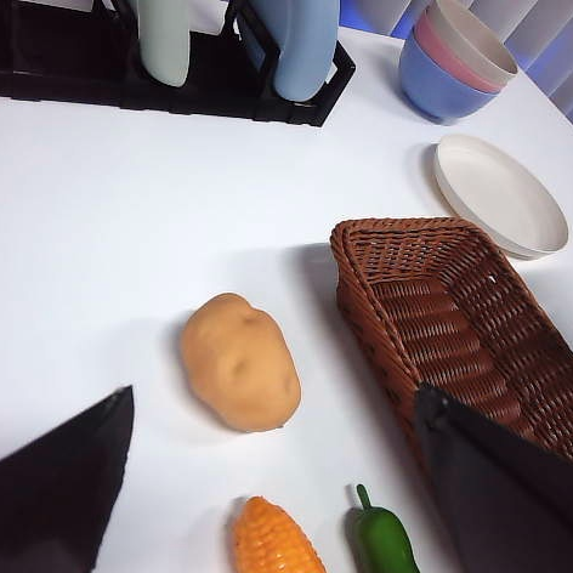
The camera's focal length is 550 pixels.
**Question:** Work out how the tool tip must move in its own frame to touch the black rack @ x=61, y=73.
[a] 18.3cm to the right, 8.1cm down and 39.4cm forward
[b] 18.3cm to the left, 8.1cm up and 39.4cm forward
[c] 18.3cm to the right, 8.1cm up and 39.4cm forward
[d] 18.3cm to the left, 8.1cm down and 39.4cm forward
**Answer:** [b] 18.3cm to the left, 8.1cm up and 39.4cm forward

